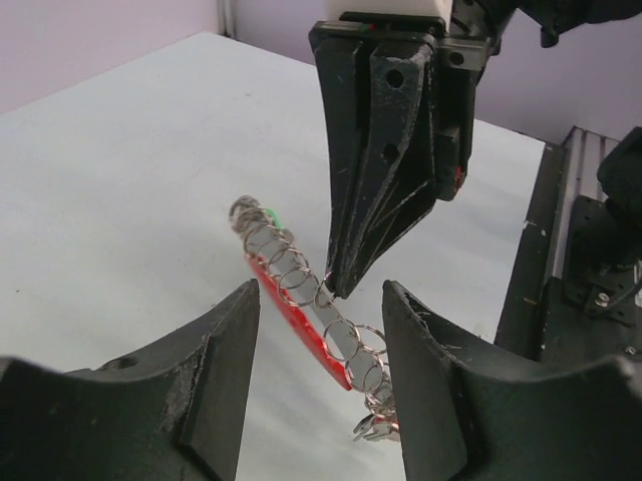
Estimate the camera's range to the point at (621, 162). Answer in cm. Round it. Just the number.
38
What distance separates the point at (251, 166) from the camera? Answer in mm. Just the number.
519
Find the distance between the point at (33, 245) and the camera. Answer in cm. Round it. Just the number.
40
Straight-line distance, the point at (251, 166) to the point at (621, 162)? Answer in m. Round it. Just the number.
0.41
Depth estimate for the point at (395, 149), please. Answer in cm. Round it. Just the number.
18
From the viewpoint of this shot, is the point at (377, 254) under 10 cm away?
no
